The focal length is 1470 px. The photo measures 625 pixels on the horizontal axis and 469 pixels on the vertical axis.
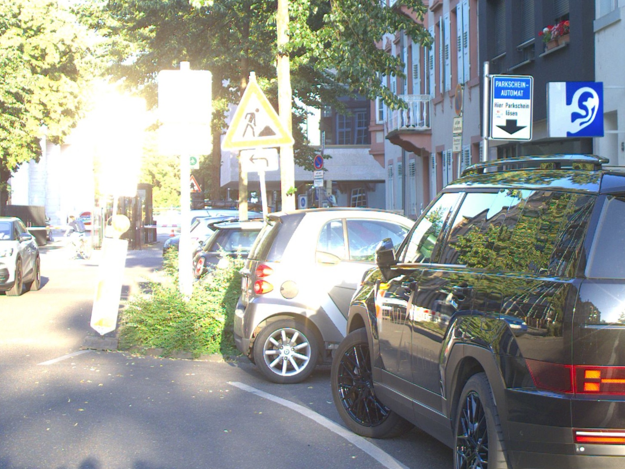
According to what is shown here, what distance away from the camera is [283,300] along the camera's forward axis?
1294 cm

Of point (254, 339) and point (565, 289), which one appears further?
point (254, 339)

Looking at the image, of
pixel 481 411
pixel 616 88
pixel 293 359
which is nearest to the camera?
pixel 481 411

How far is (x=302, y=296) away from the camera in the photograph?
12.9m

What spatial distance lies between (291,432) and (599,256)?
4305 millimetres

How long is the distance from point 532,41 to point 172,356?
14.8m

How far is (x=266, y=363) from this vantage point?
14.2 metres

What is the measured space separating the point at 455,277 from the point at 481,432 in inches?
37.4

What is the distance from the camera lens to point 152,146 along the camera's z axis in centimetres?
1725

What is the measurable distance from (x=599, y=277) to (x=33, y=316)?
56.8 ft

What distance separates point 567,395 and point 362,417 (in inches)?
145

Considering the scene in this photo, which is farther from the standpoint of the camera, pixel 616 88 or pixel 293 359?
pixel 616 88

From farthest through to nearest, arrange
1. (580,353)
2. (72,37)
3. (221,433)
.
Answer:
(72,37) > (221,433) > (580,353)

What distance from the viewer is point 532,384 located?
6248 millimetres

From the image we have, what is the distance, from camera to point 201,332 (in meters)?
15.8

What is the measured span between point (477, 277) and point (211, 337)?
8508mm

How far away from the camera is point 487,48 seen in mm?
33869

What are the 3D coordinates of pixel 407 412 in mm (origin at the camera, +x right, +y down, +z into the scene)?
(565, 1058, 8820)

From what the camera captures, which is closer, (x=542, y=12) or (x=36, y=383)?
(x=36, y=383)

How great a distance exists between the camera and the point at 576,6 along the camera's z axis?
25.4 m

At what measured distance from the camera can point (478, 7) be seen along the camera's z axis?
34.2 meters

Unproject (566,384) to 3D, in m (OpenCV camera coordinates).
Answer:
(1.05, 0.62, 6.08)

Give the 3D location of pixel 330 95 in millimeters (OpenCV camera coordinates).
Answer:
(524, -4087, 43547)
